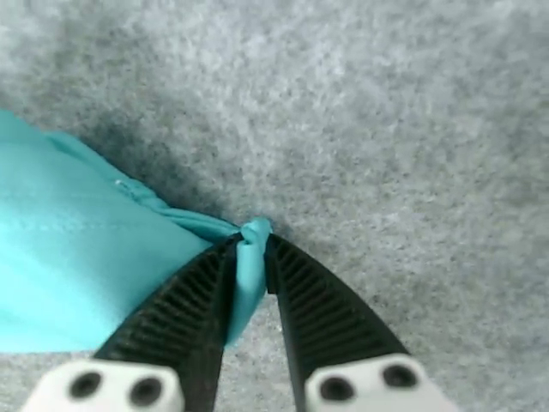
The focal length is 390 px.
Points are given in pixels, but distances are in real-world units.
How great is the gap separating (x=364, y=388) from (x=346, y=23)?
75 millimetres

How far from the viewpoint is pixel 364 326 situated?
0.292 ft

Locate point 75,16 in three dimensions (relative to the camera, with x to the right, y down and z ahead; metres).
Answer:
(-0.046, -0.044, 0.092)

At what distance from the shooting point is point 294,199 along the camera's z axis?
113 mm

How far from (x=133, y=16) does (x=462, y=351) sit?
0.146 meters

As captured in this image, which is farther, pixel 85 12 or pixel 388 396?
pixel 85 12

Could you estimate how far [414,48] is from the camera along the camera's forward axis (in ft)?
0.289

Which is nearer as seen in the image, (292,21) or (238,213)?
(292,21)

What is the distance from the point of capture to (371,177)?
0.106 metres

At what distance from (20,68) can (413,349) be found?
150 mm

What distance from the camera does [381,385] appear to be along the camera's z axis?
0.238ft

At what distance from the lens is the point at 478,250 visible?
0.116 m

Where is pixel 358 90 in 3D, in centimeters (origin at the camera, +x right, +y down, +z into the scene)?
(2.1, -2.7, 9.4)

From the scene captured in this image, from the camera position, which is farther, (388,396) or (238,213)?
(238,213)

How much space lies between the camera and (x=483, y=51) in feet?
0.286

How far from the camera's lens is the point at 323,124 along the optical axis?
0.100 metres
